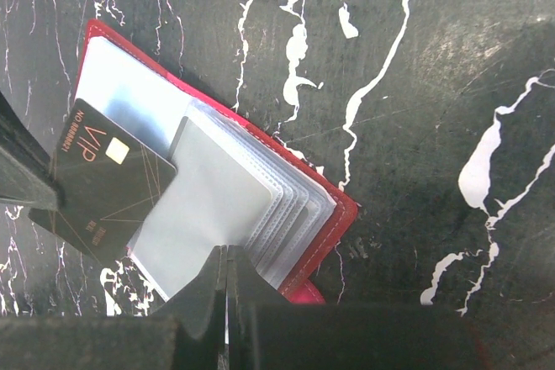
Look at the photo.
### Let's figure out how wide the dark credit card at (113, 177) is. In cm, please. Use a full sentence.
From the image, the width of the dark credit card at (113, 177) is estimated at 5.2 cm.

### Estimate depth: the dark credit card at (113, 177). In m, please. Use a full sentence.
The depth of the dark credit card at (113, 177) is 0.174 m.

